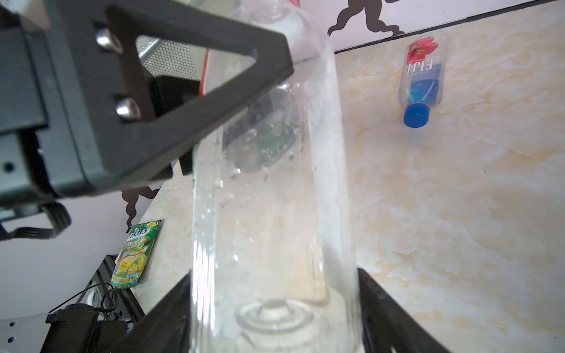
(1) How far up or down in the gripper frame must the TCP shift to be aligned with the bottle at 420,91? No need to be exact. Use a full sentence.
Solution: The up/down move of the end effector in its own frame that lines it up with the bottle at 420,91 is 0.05 metres up.
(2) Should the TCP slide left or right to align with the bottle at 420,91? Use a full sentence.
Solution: To bring the tool in line with the bottle at 420,91, nudge it right.
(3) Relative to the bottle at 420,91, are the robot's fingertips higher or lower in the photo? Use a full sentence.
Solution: In the photo, the robot's fingertips appear lower than the bottle at 420,91.
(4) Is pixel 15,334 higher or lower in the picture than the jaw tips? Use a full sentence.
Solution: Pixel 15,334 is lower in the picture.
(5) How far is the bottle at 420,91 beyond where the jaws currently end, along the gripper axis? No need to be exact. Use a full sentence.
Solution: Counting only the direction the gripper points, the bottle at 420,91 is ahead of the jaw tips by 0.24 metres.
